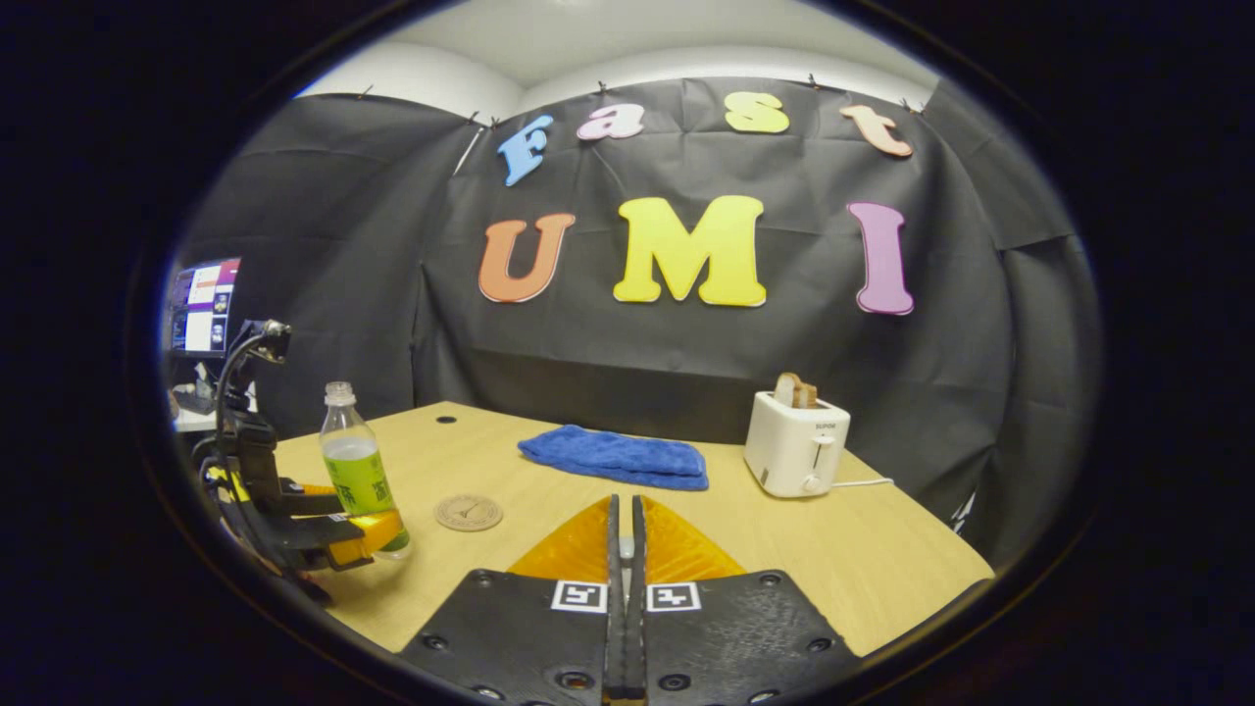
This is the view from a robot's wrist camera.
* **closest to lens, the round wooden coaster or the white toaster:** round wooden coaster
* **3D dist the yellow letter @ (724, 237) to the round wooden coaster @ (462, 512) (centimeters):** 76.4
